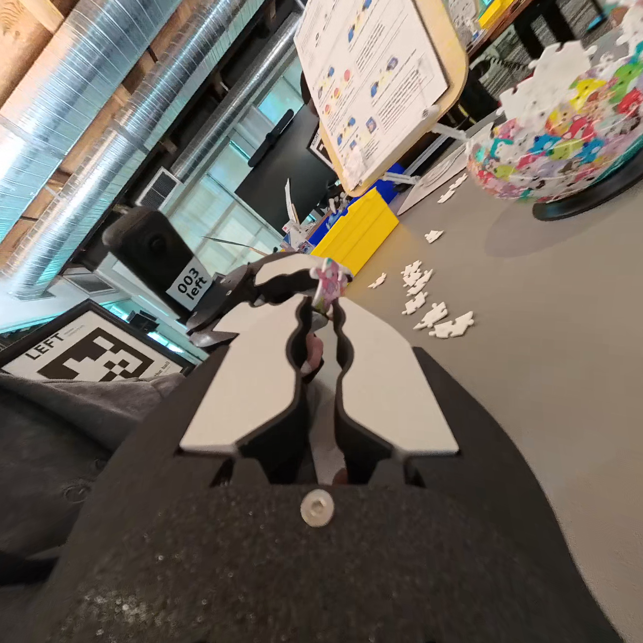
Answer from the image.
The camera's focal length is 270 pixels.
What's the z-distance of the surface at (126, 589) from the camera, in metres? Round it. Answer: 0.04
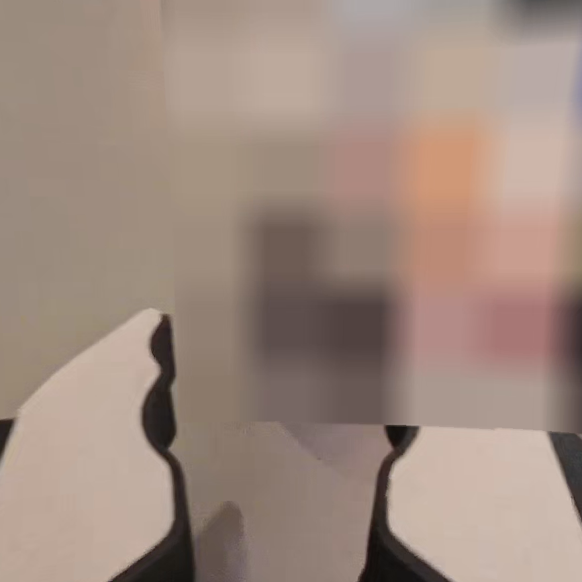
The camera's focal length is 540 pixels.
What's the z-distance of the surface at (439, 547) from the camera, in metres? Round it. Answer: 0.07
